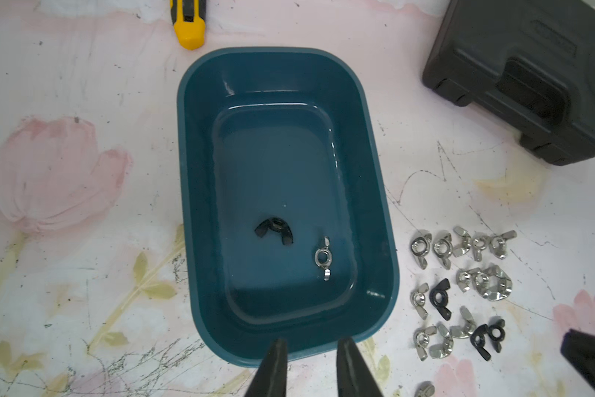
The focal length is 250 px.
To slide the black case near (x=527, y=56) toward the centre of the photo, which side of it should you push on, right or left?
Options: left | right
-> right
If the camera turned toward the black case near (x=527, y=56) and badly overshot, from which edge of the view would the black case near (x=527, y=56) leave, left or right?
Options: left | right
-> left
